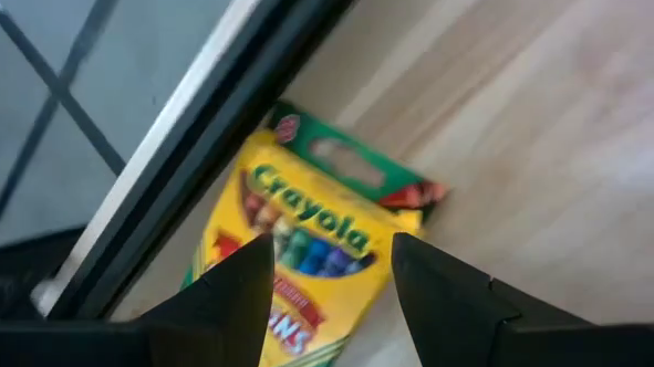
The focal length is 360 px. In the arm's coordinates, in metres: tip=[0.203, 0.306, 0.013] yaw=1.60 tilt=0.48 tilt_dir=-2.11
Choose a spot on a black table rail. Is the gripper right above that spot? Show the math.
Black table rail: pixel (224, 114)
Going straight down, the gripper lands at: (351, 234)
Gap right in the image ≈ -0.045 m
Gap up in the image ≈ 0.042 m
Image right, in the arm's axes = (cos(yaw), sin(yaw)) = (cos(1.60), sin(1.60)) = (-0.029, 1.000)
Image up, in the arm's axes = (-sin(yaw), cos(yaw)) = (-1.000, -0.029)
Move = gap right × image right + gap up × image up = -0.045 × (-0.029, 1.000) + 0.042 × (-1.000, -0.029) = (-0.041, -0.046) m
Target = tip + move = (0.203, 0.306) + (-0.041, -0.046) = (0.162, 0.260) m
Distance to move = √((-0.041)² + (-0.046)²) = 0.062 m
Lined up (within 0.02 m)? 0.062 ≥ 0.02, so no
